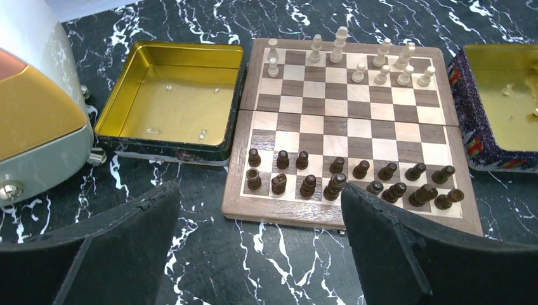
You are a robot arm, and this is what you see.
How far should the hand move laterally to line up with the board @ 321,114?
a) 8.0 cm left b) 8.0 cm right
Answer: b
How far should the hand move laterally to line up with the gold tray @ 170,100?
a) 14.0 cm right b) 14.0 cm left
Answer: b
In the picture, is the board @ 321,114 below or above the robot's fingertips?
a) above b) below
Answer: a
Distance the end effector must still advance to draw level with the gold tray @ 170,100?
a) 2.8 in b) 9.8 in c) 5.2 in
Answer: b
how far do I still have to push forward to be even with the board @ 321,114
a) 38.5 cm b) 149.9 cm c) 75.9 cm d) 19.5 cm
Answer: d
